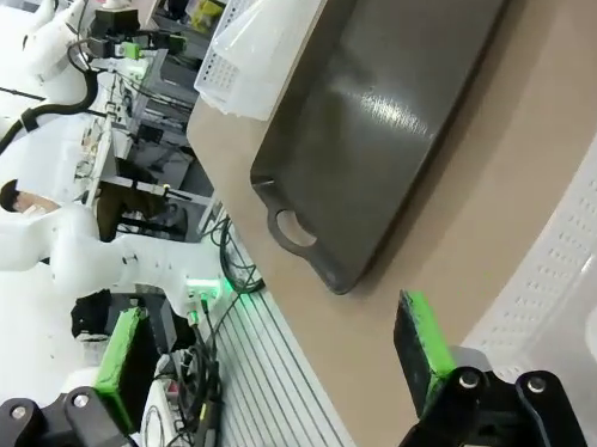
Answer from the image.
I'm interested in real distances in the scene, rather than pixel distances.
Prompt: Judging from the image, how far is the spot at pixel (211, 81) from the spot at pixel (278, 320)?
Response: 47.0 cm

Prompt: Judging from the image, how far is the spot at pixel (257, 6) from the spot at pixel (229, 249)?
Response: 55.1 cm

Prompt: Judging from the image, how far is the spot at pixel (495, 274) from the spot at pixel (114, 104)?
Response: 306.6 cm

Prompt: I'm trying to figure out if the spot at pixel (229, 249) or the spot at pixel (278, 320) is closer to the camera. Which?
Response: the spot at pixel (278, 320)

Prompt: The spot at pixel (114, 104) nearer to the lens than the spot at pixel (495, 274)?
Response: nope

Prompt: In terms of distance to the camera, which is greater: the spot at pixel (211, 81) or the spot at pixel (257, 6)?
Response: the spot at pixel (211, 81)

